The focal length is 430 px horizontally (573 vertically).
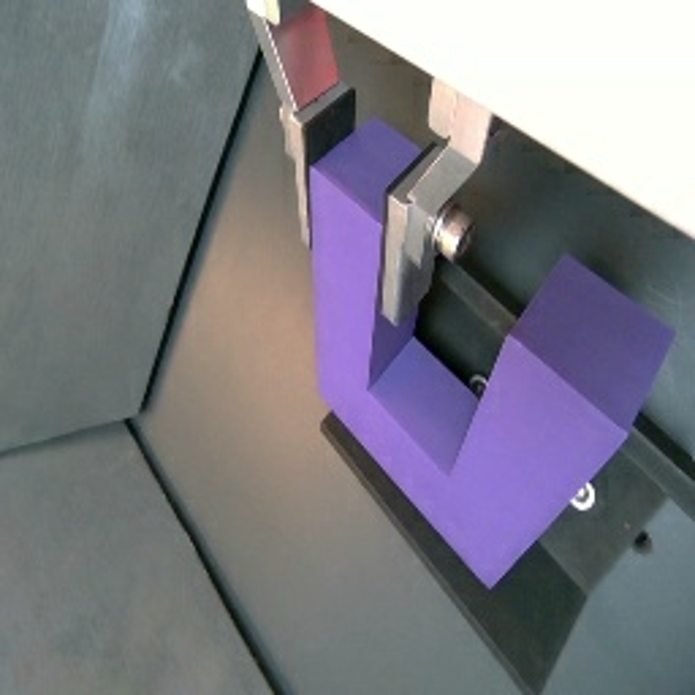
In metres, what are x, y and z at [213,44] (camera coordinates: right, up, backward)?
(-0.076, 0.135, -0.251)

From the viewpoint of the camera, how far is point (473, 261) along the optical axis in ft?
0.652

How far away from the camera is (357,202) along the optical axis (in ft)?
0.405

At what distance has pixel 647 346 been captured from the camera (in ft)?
0.336

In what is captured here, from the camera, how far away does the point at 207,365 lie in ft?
0.982

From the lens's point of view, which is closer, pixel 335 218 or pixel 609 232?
pixel 335 218

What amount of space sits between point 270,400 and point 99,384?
148 millimetres

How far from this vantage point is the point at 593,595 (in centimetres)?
17.9

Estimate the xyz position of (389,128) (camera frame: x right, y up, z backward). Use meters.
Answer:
(0.017, 0.054, -0.141)

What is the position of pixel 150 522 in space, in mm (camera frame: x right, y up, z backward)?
(-141, -99, -314)

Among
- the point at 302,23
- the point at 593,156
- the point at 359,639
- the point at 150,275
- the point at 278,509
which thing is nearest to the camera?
the point at 593,156

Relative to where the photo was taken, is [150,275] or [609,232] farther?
[150,275]

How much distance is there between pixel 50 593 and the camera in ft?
0.969

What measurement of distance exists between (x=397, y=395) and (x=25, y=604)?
29.6cm

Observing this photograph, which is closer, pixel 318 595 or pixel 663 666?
pixel 663 666

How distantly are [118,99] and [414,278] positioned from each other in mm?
224

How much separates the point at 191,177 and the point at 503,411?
0.768ft

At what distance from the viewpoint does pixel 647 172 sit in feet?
0.202

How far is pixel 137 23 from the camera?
24.3cm

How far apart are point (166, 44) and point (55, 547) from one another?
0.273 m

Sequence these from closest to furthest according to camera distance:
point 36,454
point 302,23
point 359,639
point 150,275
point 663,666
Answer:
point 302,23 → point 663,666 → point 359,639 → point 150,275 → point 36,454

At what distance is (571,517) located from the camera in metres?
0.176

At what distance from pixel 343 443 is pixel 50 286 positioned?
0.233 m
